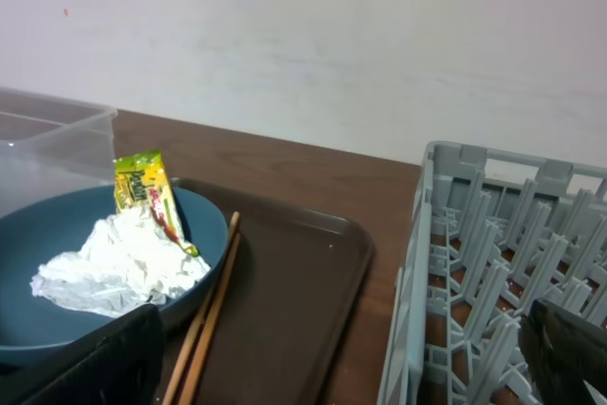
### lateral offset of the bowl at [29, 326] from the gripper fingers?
22.9 cm left

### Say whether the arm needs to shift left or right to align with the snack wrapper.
left

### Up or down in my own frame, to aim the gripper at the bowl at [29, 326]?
down

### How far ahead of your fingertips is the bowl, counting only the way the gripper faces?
~13.1 cm

